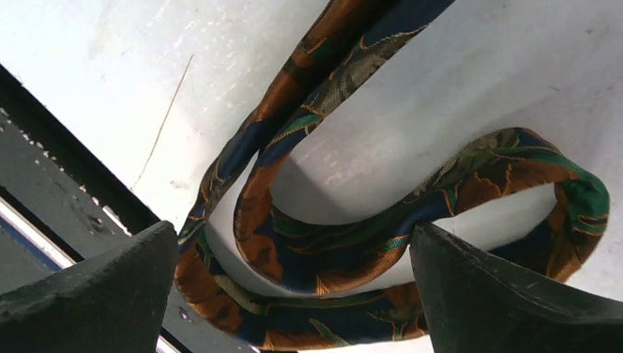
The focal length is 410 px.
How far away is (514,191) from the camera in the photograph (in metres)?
0.145

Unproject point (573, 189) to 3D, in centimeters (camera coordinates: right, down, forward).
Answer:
(9.6, 0.5, 15.1)

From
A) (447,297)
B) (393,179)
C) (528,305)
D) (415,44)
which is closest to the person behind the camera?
(528,305)

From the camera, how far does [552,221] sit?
0.546ft

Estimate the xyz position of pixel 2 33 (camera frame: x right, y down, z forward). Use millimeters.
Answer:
(-131, -61, 164)

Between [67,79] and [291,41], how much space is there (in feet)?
0.330

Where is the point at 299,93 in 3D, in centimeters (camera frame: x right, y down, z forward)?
(-0.4, -2.7, 13.3)

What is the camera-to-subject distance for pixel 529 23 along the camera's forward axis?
137mm

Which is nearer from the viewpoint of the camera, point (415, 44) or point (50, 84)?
point (415, 44)

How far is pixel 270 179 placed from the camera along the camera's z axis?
0.488ft

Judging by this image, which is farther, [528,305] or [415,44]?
[415,44]

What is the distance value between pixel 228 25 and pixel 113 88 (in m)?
0.059

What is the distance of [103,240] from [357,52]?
170 millimetres

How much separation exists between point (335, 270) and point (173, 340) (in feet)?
0.431

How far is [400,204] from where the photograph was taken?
0.174 meters

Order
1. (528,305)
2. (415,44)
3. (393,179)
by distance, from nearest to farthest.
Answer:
(528,305)
(415,44)
(393,179)

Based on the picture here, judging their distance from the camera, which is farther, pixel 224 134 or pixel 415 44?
pixel 224 134

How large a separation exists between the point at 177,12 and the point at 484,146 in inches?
4.95

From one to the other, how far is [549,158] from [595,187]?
20mm

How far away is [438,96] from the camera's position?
15.2cm

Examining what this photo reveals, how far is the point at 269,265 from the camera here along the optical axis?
172 mm

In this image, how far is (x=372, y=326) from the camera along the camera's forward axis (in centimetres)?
18.3

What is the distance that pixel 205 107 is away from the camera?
16.7 centimetres
